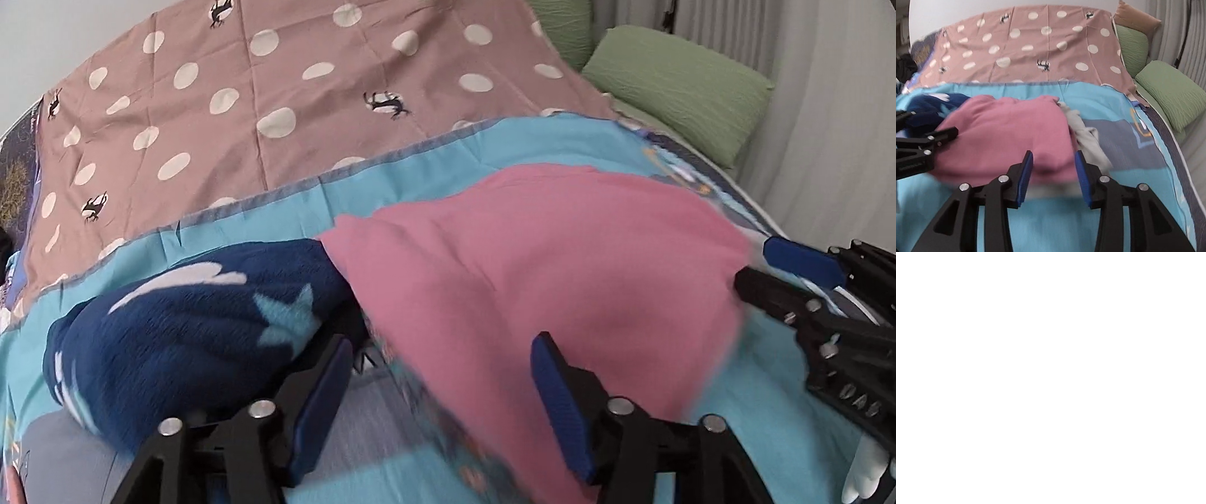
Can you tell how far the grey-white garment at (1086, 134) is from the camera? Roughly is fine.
15 centimeters

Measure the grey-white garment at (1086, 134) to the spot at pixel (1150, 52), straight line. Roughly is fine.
122 centimeters

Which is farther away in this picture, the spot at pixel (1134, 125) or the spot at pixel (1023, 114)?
The spot at pixel (1134, 125)

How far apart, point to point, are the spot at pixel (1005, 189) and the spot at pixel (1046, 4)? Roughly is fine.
110 centimeters

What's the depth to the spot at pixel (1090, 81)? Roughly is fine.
56 centimeters

